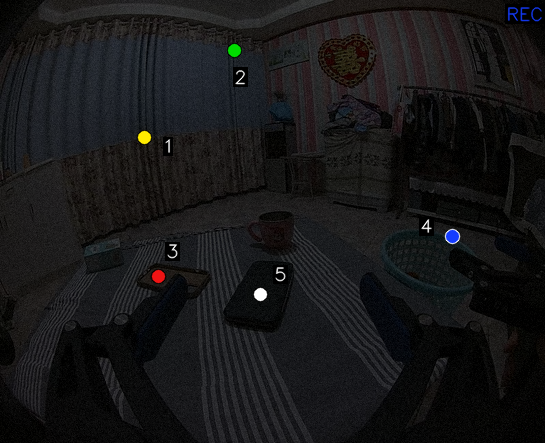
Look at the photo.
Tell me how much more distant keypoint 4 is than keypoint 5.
3.3ft
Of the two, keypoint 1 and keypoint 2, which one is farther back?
Keypoint 2
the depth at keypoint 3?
1.2ft
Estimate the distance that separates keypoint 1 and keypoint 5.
7.6ft
